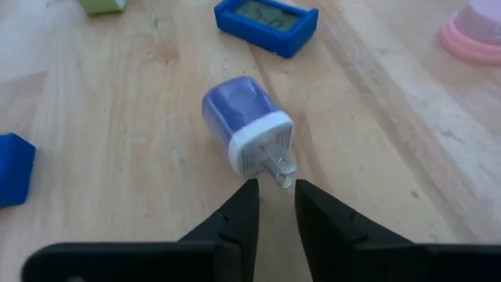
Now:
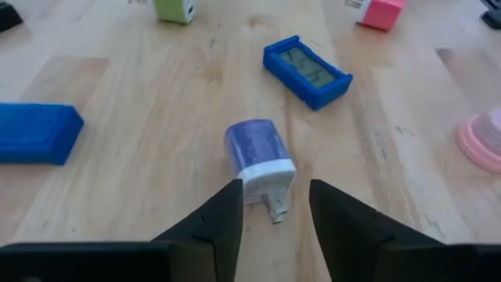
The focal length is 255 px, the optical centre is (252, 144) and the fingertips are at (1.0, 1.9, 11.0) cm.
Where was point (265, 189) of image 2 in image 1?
[263, 152]
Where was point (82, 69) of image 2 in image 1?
[15, 90]
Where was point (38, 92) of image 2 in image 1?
out of view
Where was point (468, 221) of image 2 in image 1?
[481, 120]
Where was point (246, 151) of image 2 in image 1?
[230, 114]
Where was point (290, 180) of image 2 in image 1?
[288, 134]
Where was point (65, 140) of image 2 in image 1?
[18, 173]
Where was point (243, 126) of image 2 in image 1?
[219, 90]
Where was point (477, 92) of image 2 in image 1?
out of view
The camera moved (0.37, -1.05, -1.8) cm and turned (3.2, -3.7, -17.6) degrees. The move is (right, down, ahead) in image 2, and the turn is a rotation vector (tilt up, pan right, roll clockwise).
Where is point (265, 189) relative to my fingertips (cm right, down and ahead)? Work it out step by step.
In image 1: (263, 152)
Lens distortion: small
Corrected for the turn = (263, 152) rotated by (-3.2, 3.7, 17.6) degrees = (274, 172)
Parallax in y = 172 − 189 = -17 px
Pixels from centre = 172 − 144 = 28 px
Depth = (focal length × move down − pixels from centre × move ahead) ÷ parallax = (255 × (-1.05) − 28 × (-1.8)) ÷ (-17) = (-267.75 − (-50.4)) ÷ (-17) = -217.35 ÷ (-17) = 12.8 cm
Right of the camera = (x − centre x) × depth ÷ focal length = (265 − 252) × 12.8 ÷ 255 = 0.7 cm
Down from the camera = (y − centre y) × depth ÷ focal length = (189 − 144) × 12.8 ÷ 255 = 2.3 cm
From the fingertips = (right, down, depth) − fingertips = (0.7, 2.3, 12.8) − (1.0, 1.9, 11.0) = (-0.3, 0.4, 1.8) cm
Between the fingers? no
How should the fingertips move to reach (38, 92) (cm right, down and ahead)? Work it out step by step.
In image 1: out of view, so can't triangulate
Depth ≈ 18.1 cm
Right of the camera ≈ -15.4 cm
Down from the camera ≈ -3.7 cm
From the fingertips = (right, down, depth) − fingertips = (-15.4, -3.7, 18.1) − (1.0, 1.9, 11.0) = (-16.4, -5.6, 7.1) cm
Between the fingers? no
